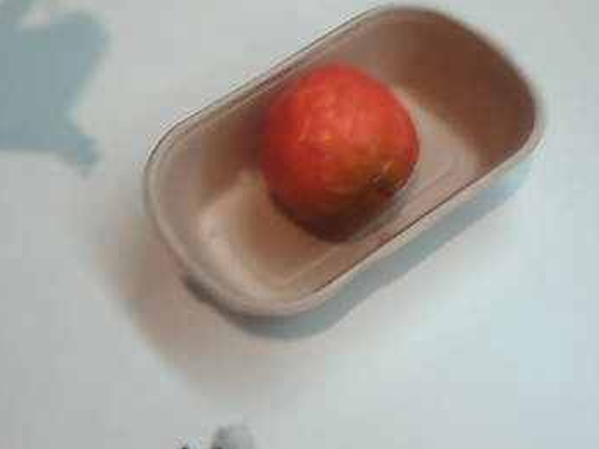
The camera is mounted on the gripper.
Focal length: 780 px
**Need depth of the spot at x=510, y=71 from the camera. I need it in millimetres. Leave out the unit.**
384

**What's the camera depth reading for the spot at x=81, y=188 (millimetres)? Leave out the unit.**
413

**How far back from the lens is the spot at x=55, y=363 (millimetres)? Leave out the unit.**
366

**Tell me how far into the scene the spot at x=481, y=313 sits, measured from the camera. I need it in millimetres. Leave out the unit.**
375

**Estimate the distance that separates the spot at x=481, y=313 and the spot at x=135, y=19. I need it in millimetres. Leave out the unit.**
268

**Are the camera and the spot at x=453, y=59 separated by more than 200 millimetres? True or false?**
True.

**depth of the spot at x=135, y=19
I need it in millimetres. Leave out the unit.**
471

